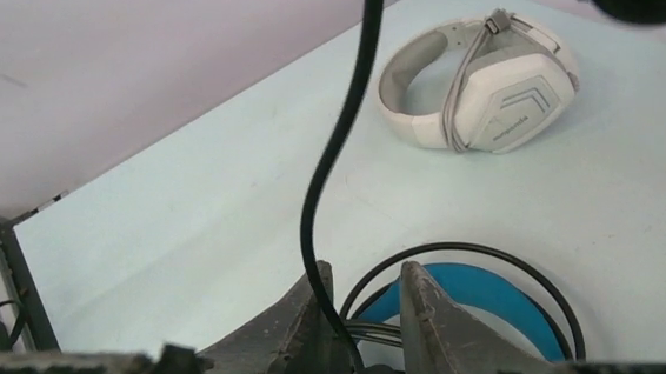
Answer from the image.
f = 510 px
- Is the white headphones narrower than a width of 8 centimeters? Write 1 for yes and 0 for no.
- 0
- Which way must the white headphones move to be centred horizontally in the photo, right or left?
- left
